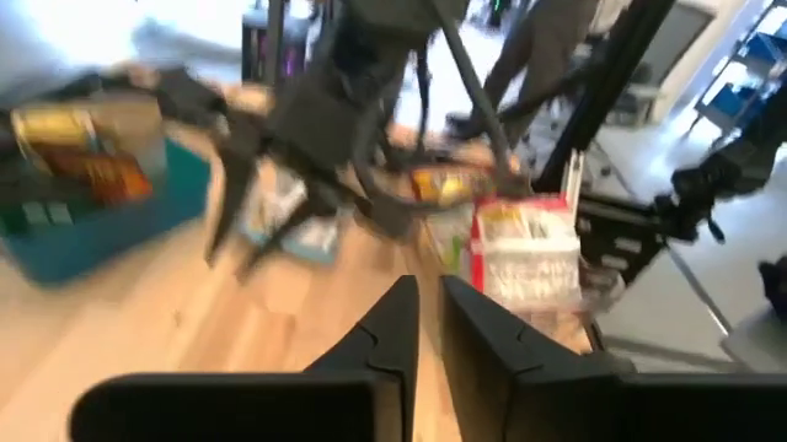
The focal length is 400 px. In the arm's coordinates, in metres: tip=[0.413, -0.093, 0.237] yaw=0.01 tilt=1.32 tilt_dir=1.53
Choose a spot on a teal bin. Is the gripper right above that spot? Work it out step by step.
Teal bin: at (55, 253)
Where the gripper would land: below the image
Offset right in the image ≈ -0.258 m
Offset up in the image ≈ 0.174 m
Image right, in the arm's axes = (cos(yaw), sin(yaw)) = (cos(0.01), sin(0.01)) = (1.000, 0.010)
Image up, in the arm's axes = (-sin(yaw), cos(yaw)) = (-0.010, 1.000)
Move = offset right × image right + offset up × image up = -0.258 × (1.000, 0.010) + 0.174 × (-0.010, 1.000) = (-0.260, 0.171) m
New position = tip + move = (0.413, -0.093) + (-0.260, 0.171) = (0.153, 0.078) m
Distance to move = √((-0.260)² + 0.171²) = 0.311 m
Lined up (within 0.02 m)? 0.311 ≥ 0.02, so no
